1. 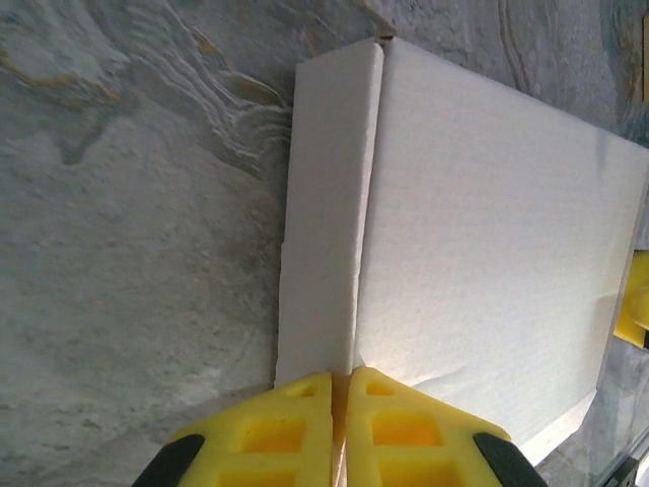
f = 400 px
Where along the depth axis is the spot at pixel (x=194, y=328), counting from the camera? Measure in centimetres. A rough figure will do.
10
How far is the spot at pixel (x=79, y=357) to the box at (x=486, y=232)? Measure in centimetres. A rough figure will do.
10
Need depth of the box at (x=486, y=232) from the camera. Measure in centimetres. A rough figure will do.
11
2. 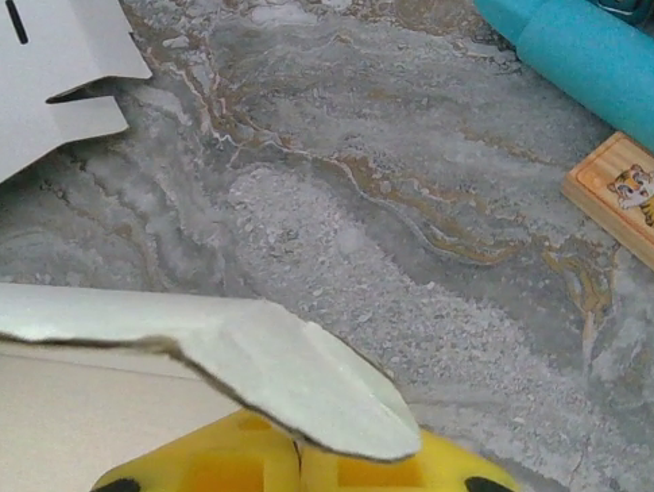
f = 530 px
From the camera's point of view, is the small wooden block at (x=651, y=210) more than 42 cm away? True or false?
false
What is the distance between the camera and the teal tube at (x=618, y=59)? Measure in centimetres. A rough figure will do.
20
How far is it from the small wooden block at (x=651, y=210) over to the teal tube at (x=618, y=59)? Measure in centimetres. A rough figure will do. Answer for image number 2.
6
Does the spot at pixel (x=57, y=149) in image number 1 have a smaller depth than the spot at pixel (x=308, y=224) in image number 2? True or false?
true
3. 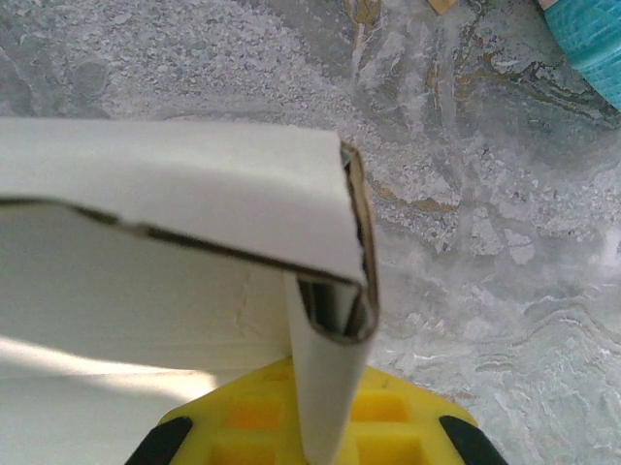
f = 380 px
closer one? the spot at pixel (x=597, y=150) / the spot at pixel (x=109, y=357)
spot at pixel (x=109, y=357)
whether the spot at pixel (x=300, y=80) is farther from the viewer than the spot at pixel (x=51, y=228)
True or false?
true
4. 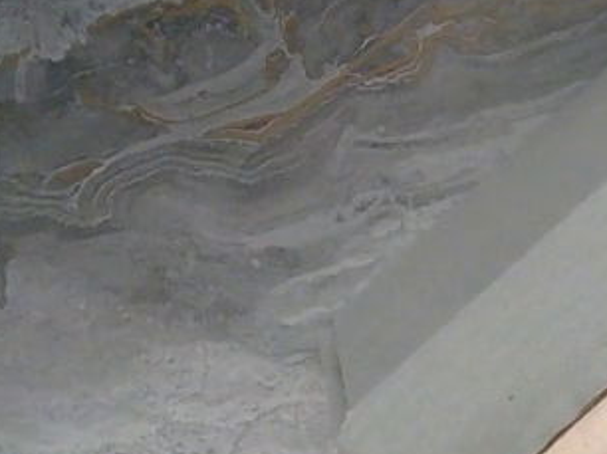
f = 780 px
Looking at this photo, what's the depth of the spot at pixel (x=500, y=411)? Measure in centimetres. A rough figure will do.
9
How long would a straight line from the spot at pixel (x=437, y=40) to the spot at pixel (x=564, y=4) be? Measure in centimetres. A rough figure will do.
4
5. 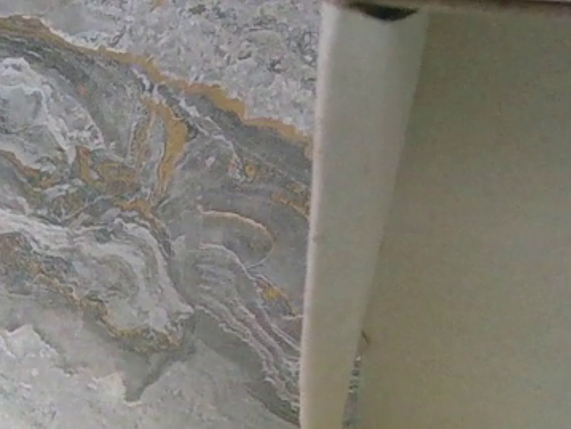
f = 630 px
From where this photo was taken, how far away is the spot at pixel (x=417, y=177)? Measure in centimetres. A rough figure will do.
12
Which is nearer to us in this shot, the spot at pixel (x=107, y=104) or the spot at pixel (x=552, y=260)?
spot at pixel (x=552, y=260)
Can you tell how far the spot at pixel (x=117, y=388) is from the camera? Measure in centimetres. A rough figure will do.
13
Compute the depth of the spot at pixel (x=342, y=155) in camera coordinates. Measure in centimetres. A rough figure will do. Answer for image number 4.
23
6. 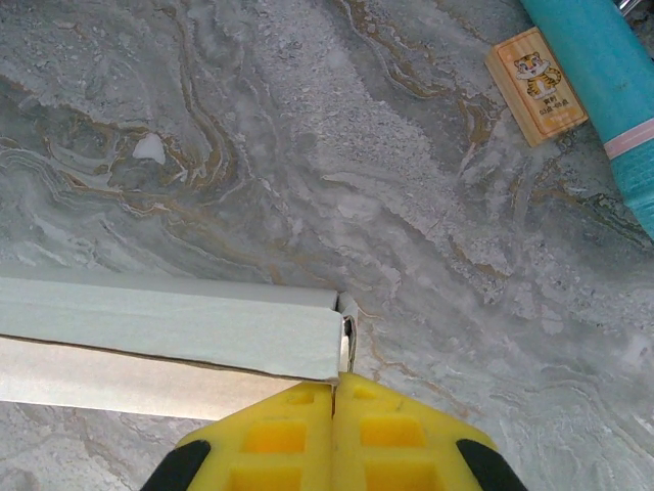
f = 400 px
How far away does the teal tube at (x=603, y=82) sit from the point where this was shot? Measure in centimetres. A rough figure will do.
20
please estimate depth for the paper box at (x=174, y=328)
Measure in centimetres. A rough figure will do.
11
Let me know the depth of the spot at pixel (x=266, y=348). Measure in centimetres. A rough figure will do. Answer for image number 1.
11
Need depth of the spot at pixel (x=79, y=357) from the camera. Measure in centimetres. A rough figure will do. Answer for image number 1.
8
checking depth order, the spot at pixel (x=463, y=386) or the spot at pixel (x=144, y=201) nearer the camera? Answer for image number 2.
spot at pixel (x=463, y=386)
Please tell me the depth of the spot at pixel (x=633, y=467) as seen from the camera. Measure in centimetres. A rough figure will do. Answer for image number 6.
21
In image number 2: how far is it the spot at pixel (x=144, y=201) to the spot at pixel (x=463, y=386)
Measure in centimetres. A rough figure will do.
17
